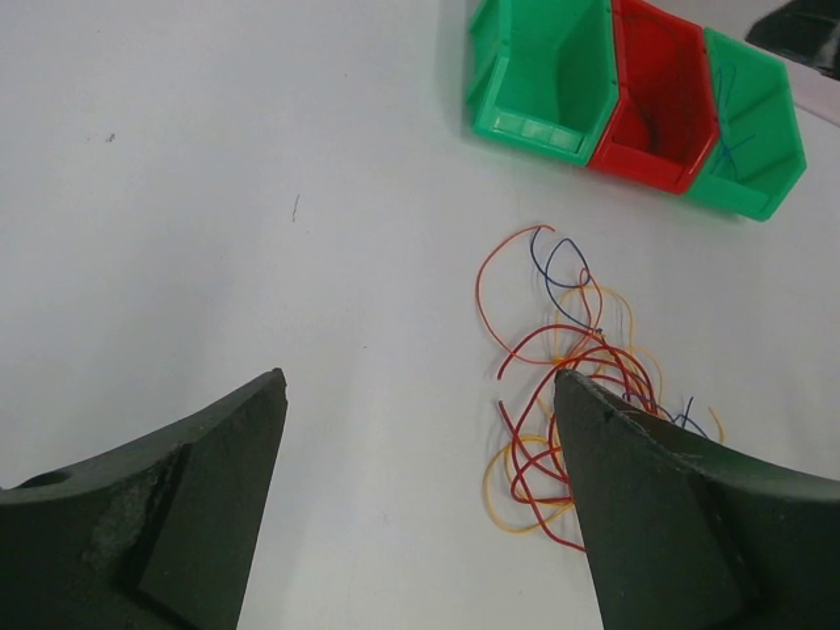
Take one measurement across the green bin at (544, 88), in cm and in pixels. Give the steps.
Real size ≈ 12.9 cm
Opposite edges: (471, 82), (616, 82)
Size in the image = 616 - 471 = 145 px
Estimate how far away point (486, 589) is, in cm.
37.5
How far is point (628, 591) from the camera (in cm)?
9.7
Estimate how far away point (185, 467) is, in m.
0.087
